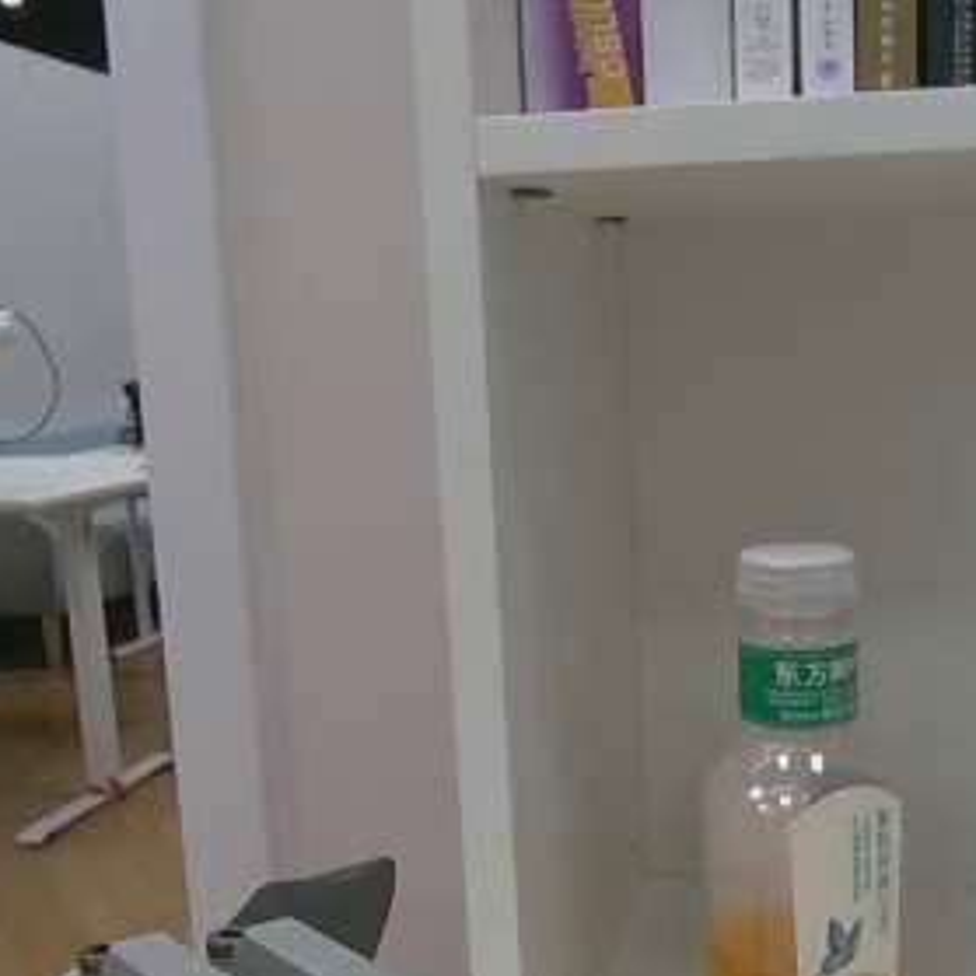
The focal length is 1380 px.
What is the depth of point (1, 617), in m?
4.204
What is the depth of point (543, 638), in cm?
50.4
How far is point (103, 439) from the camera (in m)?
3.981
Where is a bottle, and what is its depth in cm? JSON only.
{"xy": [806, 834], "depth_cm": 44.7}
